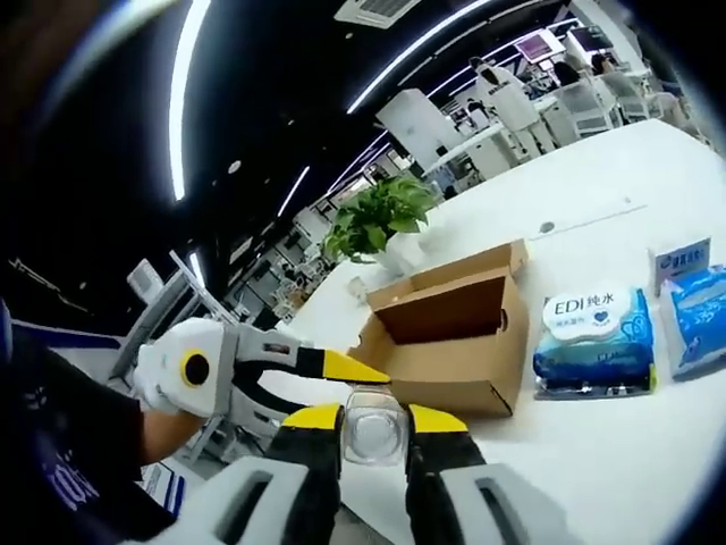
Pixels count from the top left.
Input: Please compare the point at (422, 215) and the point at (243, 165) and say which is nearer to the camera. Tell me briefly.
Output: The point at (422, 215), it seems.
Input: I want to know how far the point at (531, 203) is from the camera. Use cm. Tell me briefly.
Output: It's about 50.8 centimetres away.
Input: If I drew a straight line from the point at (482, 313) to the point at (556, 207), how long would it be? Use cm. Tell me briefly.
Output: Around 36.0 centimetres.
